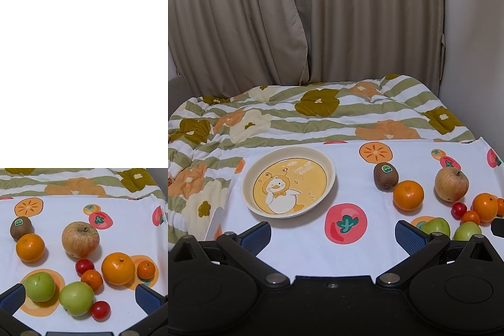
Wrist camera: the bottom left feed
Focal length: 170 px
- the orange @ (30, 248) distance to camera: 32 centimeters
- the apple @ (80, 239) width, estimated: 7 centimeters
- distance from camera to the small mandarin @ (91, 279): 29 centimeters
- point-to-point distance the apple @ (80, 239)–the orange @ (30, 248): 10 centimeters
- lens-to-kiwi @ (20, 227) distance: 36 centimeters
